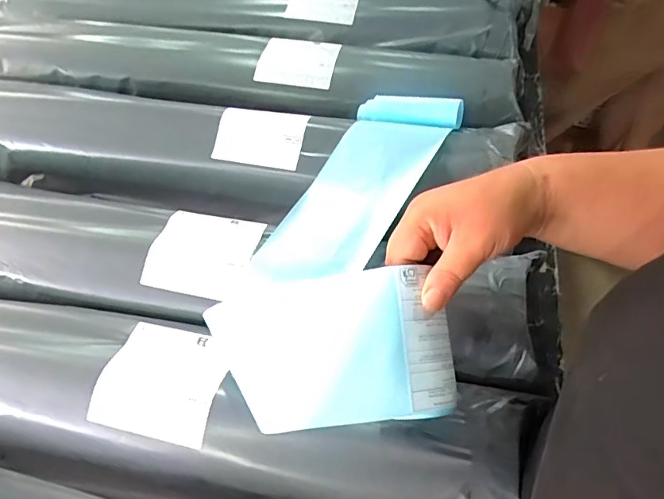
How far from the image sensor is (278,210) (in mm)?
567

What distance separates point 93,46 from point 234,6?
0.713 ft

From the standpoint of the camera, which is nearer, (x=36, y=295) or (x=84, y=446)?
(x=84, y=446)

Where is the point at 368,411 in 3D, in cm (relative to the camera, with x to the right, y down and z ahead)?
(2.4, 10.5, 31.1)

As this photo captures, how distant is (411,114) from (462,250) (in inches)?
10.96

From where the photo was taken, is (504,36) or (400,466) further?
(504,36)

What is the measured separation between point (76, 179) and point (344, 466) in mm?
497

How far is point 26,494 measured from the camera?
1.306ft

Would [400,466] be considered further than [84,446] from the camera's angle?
No

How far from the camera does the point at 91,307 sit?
48.4 cm

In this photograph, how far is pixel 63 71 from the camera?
0.685 meters

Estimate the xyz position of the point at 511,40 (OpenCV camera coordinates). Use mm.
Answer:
(252, -292, 672)

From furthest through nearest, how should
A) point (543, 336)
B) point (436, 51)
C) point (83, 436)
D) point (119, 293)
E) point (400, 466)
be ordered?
point (436, 51), point (543, 336), point (119, 293), point (83, 436), point (400, 466)

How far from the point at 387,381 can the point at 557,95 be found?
3.965 ft

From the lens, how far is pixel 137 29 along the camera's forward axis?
722 mm

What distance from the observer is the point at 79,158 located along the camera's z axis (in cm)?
58.0

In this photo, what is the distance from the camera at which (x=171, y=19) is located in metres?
0.762

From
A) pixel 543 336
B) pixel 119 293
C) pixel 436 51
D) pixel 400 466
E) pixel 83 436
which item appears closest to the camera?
pixel 400 466

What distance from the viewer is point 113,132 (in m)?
0.603

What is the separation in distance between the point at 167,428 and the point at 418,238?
0.827 ft

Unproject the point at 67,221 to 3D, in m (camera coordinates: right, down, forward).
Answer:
(-0.277, -0.029, 0.501)

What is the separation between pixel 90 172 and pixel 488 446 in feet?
1.735

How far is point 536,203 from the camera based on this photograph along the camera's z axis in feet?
1.088
